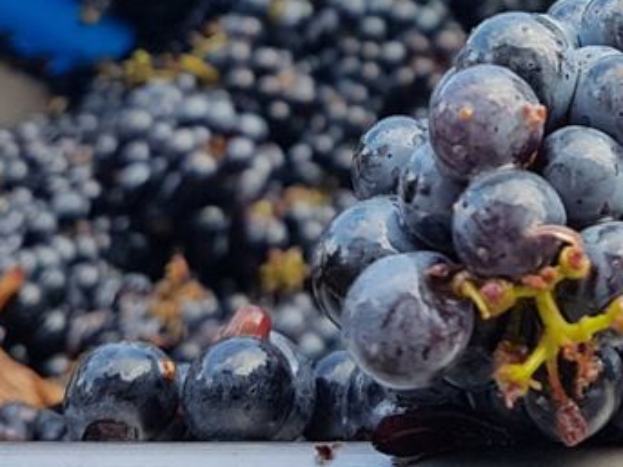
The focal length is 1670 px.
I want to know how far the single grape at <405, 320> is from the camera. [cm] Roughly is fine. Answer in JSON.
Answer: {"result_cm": 19}
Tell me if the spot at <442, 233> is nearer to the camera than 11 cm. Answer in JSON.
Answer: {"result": false}
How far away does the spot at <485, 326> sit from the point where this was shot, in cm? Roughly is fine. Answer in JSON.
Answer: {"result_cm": 20}
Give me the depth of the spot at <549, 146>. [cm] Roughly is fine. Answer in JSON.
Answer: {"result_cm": 20}
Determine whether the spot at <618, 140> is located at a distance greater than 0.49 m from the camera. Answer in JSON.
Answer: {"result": false}
